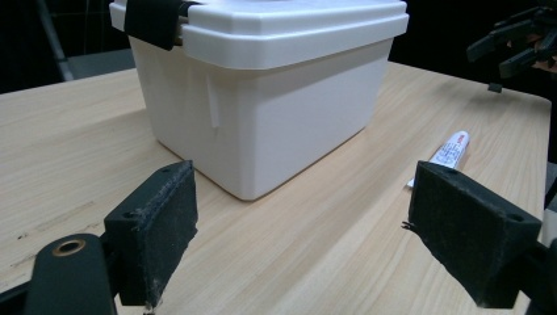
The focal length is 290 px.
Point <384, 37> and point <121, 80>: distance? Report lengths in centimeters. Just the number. 40.4
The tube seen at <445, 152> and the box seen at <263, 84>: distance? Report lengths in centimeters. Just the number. 21.6
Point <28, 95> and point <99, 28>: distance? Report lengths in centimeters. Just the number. 141.8
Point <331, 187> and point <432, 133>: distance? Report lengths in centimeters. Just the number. 18.9
